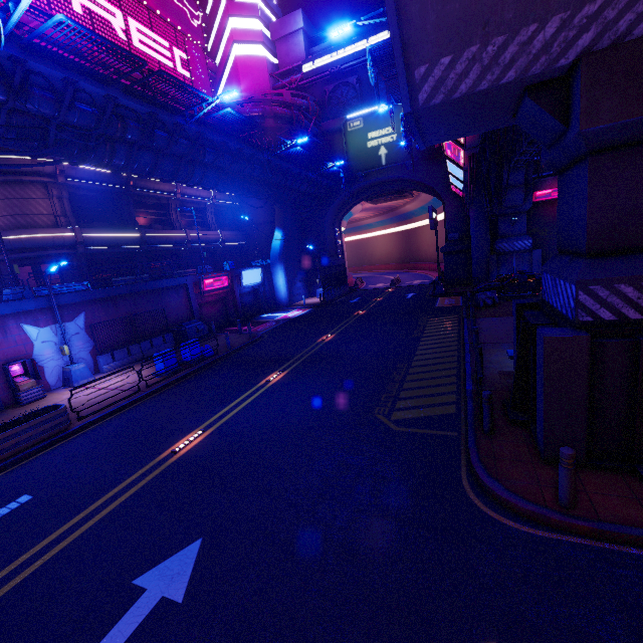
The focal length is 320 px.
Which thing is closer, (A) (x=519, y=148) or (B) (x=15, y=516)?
(B) (x=15, y=516)

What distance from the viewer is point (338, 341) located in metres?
18.8

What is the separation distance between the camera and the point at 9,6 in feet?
29.1

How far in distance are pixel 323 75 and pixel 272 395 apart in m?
37.1

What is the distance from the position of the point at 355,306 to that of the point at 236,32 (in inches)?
1296

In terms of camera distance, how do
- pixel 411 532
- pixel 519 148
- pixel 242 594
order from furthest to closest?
1. pixel 519 148
2. pixel 411 532
3. pixel 242 594

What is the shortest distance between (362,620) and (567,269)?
24.4 ft

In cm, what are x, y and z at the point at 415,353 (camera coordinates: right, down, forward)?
(435, 147, 1490)

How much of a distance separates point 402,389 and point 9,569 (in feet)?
34.4

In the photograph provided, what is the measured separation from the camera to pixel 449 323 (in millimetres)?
19359

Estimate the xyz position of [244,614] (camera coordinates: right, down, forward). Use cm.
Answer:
(-113, 430, 472)

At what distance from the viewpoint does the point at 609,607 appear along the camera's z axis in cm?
419

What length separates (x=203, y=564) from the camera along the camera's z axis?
18.5 ft

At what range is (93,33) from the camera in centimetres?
997

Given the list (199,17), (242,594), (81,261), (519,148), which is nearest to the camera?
(242,594)

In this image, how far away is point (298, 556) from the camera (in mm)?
5523

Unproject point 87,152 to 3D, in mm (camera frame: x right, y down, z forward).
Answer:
(-9956, -7216, 13703)

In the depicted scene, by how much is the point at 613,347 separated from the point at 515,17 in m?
5.83

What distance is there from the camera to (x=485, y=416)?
25.4 ft

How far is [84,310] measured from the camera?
17938 millimetres

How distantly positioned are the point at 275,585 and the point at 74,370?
1651 cm

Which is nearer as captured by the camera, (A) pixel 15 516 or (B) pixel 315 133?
(A) pixel 15 516

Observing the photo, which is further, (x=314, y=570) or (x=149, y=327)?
(x=149, y=327)
